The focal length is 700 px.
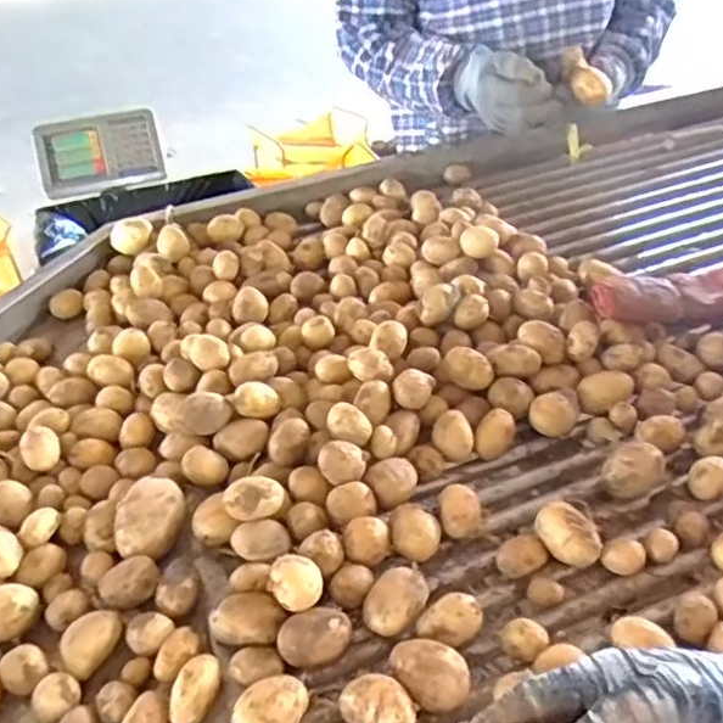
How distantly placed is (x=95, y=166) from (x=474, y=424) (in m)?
1.172

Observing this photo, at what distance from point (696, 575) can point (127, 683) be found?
17.46 inches

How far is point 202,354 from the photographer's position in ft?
2.377

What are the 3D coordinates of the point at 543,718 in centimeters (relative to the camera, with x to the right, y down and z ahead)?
(8.2, 16.0, 31.7)

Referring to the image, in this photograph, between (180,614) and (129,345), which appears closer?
(180,614)

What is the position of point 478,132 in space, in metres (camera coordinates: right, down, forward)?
(0.179, -0.350, 1.071)

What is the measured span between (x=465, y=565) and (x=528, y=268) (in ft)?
1.302

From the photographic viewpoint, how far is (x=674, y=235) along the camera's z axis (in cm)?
93.9

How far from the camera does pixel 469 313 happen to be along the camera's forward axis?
2.444 feet

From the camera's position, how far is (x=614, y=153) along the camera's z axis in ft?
3.626

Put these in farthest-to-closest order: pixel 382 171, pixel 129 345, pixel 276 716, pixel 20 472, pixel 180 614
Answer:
pixel 382 171 → pixel 129 345 → pixel 20 472 → pixel 180 614 → pixel 276 716

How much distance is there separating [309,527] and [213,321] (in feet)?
1.040

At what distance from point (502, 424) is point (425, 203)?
0.432 meters

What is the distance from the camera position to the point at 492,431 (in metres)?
0.644

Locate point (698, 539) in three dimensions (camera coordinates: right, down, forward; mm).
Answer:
(272, 144, 569)

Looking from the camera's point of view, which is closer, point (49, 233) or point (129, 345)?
point (129, 345)

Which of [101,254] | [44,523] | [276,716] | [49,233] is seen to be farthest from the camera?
[49,233]

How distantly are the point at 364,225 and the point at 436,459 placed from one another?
1.305 ft

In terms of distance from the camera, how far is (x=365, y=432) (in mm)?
625

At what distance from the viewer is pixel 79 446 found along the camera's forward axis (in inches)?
26.80

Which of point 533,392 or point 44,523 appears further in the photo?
point 533,392

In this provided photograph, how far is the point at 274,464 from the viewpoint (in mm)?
624

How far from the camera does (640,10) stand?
42.53 inches
